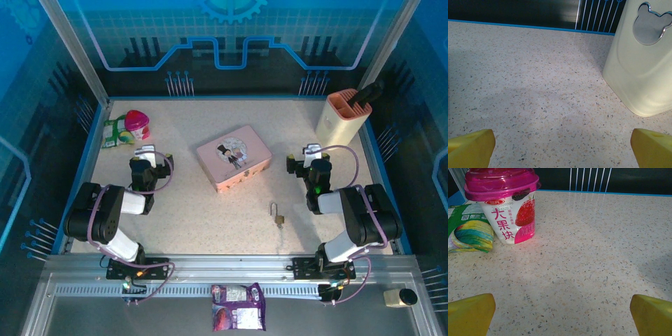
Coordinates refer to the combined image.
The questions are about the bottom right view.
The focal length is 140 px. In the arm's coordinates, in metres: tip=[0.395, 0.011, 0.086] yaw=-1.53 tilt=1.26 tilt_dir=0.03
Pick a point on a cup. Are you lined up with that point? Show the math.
Cup: pixel (504, 210)
Going straight down, the gripper lands at: (559, 332)
Gap right in the image ≈ -0.078 m
Gap up in the image ≈ 0.125 m
Image right, in the arm's axes = (cos(yaw), sin(yaw)) = (cos(-1.53), sin(-1.53)) = (0.041, -0.999)
Image up, in the arm's axes = (-sin(yaw), cos(yaw)) = (0.999, 0.041)
Move = gap right × image right + gap up × image up = -0.078 × (0.041, -0.999) + 0.125 × (0.999, 0.041) = (0.122, 0.083) m
Goal = tip + move = (0.395, 0.011) + (0.122, 0.083) = (0.517, 0.094) m
Distance to move = √(0.122² + 0.083²) = 0.148 m
Lined up (within 0.02 m)? 0.148 ≥ 0.02, so no
